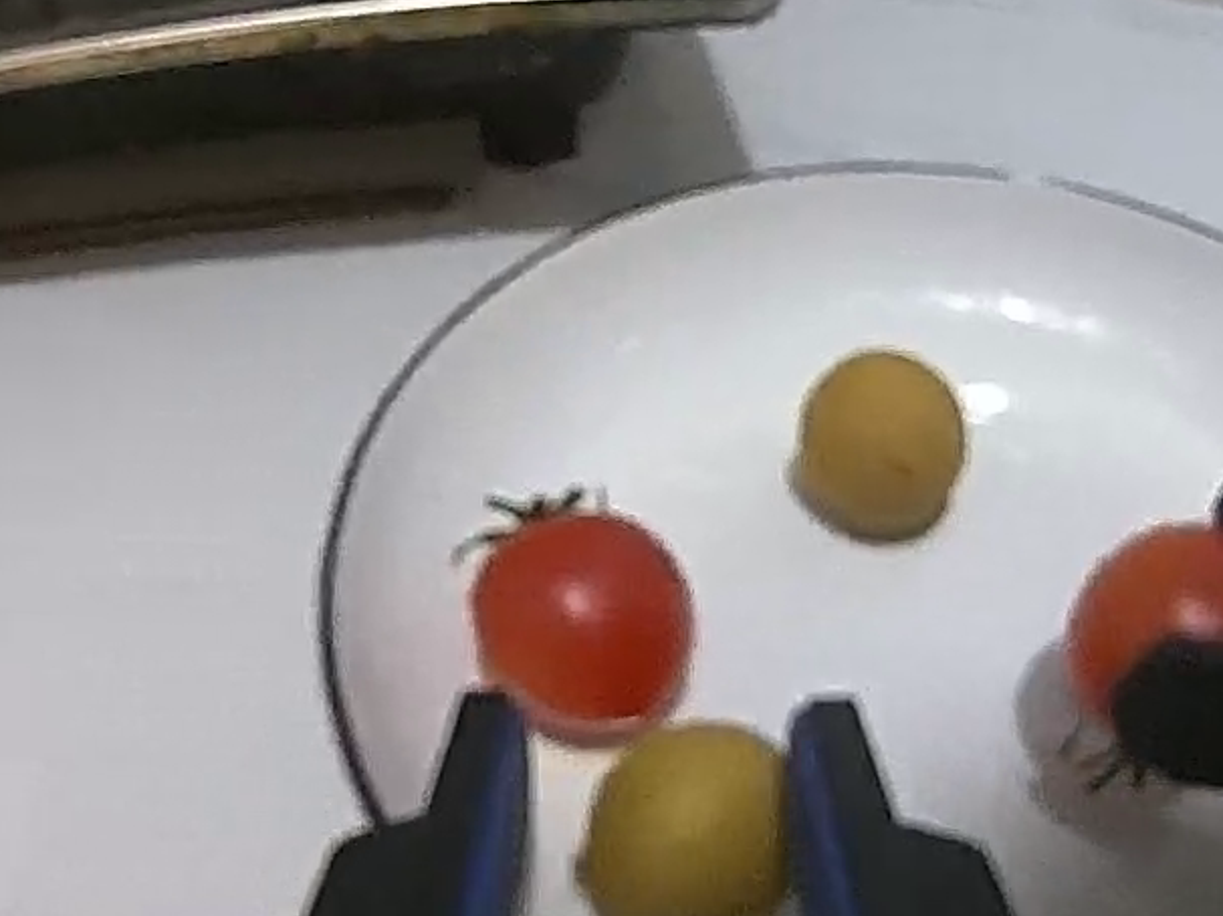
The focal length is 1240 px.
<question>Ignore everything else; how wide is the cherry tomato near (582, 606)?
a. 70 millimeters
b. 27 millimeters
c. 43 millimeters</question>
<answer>b. 27 millimeters</answer>
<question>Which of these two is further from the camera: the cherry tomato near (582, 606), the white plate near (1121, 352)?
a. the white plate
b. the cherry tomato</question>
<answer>a. the white plate</answer>
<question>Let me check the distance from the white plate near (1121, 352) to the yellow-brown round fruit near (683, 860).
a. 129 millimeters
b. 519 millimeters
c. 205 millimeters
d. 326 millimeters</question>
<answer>a. 129 millimeters</answer>
